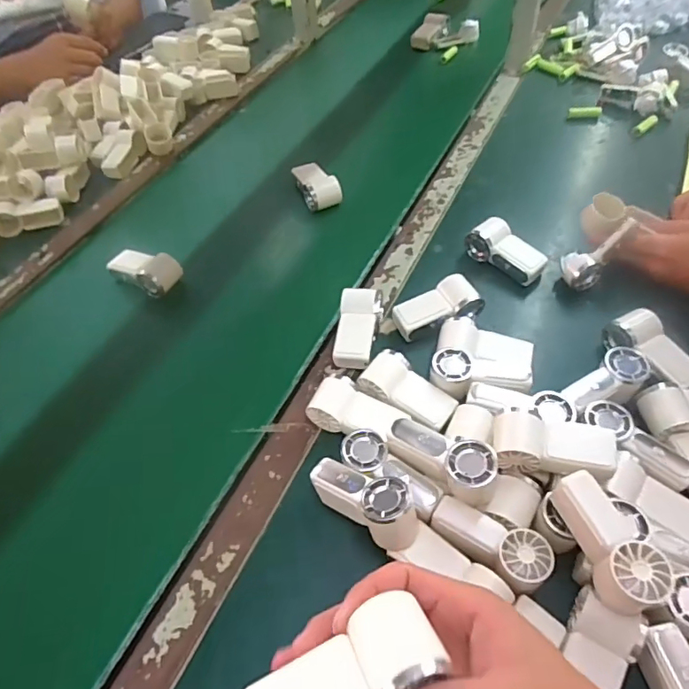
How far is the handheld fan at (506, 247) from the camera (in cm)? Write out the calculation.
Endpoints: (473, 228), (535, 280)
Actual span: about 9.7 cm
Apparent span = sqrt((535 - 473)^2 + (280 - 228)^2) = 81 px
Focal length: about 520 px
Depth = focal length * actual span / apparent span = 520 * 9.7 / 81 = 62.3 cm
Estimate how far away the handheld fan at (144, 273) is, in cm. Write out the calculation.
Endpoints: (118, 254), (175, 284)
Actual span: about 8.2 cm
Apparent span = sqrt((175 - 118)^2 + (284 - 254)^2) = 64 px
Depth = focal length * actual span / apparent span = 520 * 8.2 / 64 = 66.6 cm
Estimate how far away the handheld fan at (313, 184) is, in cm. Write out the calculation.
Endpoints: (308, 163), (328, 208)
Actual span: about 7.0 cm
Apparent span = sqrt((328 - 308)^2 + (208 - 163)^2) = 49 px
Depth = focal length * actual span / apparent span = 520 * 7.0 / 49 = 74.3 cm
